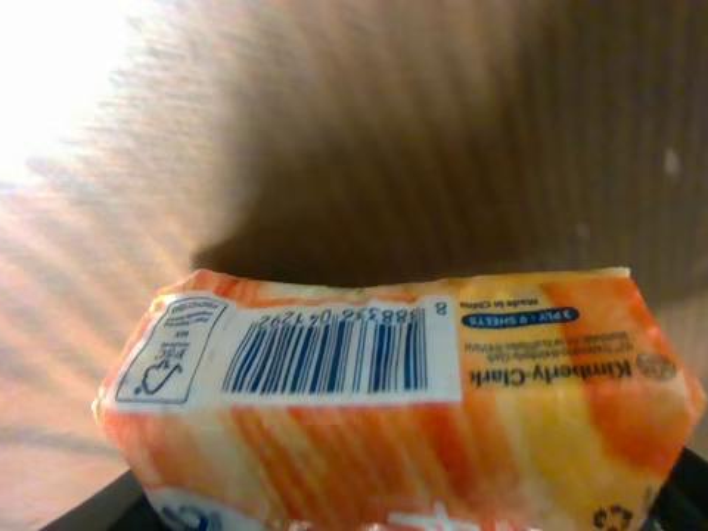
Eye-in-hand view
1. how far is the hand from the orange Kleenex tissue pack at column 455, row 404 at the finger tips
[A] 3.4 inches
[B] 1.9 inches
[B] 1.9 inches
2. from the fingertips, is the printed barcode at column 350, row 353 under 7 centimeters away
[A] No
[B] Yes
[B] Yes
